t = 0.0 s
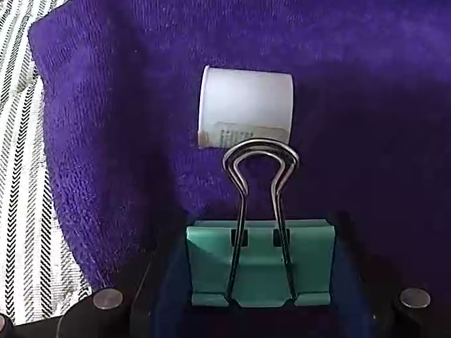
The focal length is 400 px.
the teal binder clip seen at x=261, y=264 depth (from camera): 10.6 centimetres.
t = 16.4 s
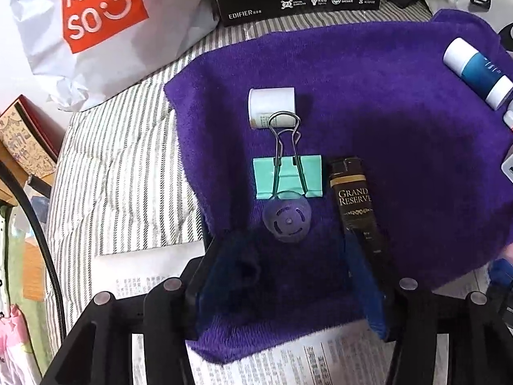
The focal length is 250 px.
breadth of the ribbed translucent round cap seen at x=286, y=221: 3.0 centimetres.
